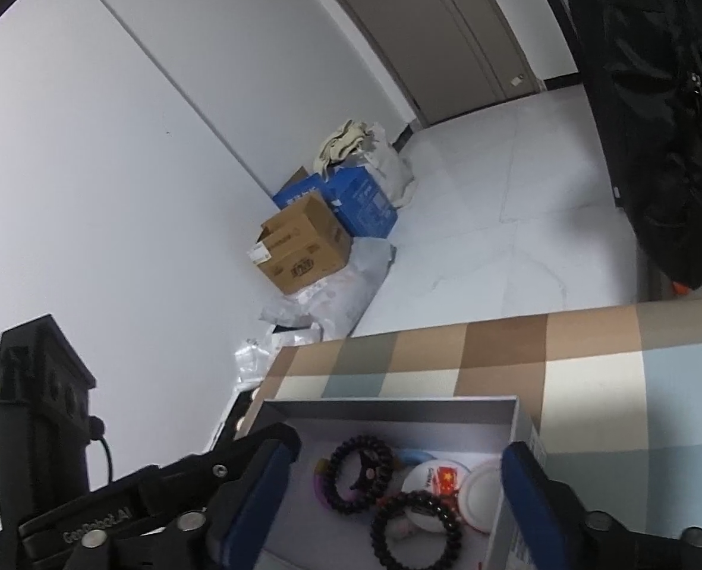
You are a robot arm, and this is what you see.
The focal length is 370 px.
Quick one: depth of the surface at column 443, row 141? 1.954 metres.
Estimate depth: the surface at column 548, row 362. 0.203 metres.
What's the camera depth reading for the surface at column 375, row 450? 0.205 metres.
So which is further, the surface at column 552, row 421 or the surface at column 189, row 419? The surface at column 189, row 419.
